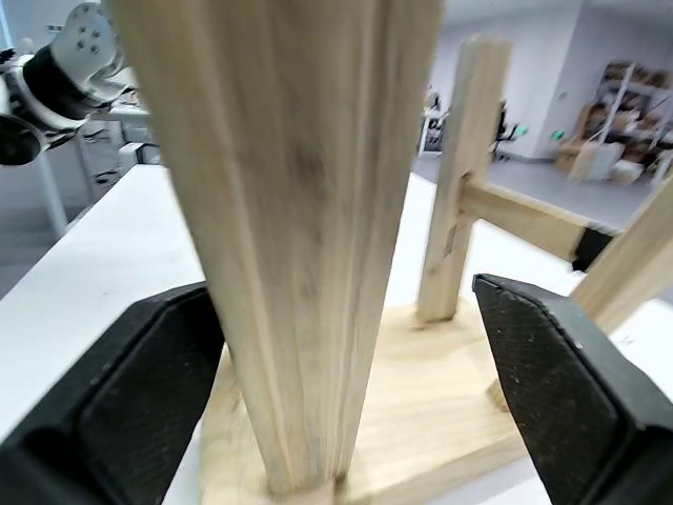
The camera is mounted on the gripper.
Question: which is deeper the point at (491, 51) or the point at (367, 289)
Reply in plain English.
Answer: The point at (491, 51).

Question: At what distance from the camera does the point at (452, 378) appear, in cm? Reply in plain English.
Answer: I'd estimate 22.5 cm.

Question: Estimate depth: the point at (216, 472). Report lengths in cm. Reply in plain English.
Answer: 15.4 cm.

Question: Could you check which is nearer to the camera, the point at (493, 289) or the point at (41, 65)? Reply in plain English.
Answer: The point at (493, 289) is nearer.

Question: Work out how far the point at (605, 320) is from the camera's viewpoint. Report lengths in cm. Reply in plain English.
Answer: About 14.2 cm.

